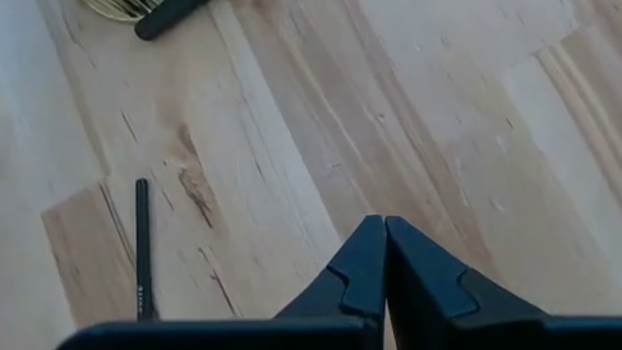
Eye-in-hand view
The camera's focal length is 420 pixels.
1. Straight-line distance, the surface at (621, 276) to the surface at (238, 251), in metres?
Approximately 0.152 metres.
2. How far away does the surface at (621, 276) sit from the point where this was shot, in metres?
Approximately 0.142 metres.
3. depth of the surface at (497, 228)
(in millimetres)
Approximately 156 millimetres.
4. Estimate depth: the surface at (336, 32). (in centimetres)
Approximately 18.4 centimetres.
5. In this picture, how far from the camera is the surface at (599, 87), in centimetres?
Approximately 15.0 centimetres.
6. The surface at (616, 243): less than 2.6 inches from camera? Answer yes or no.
No.
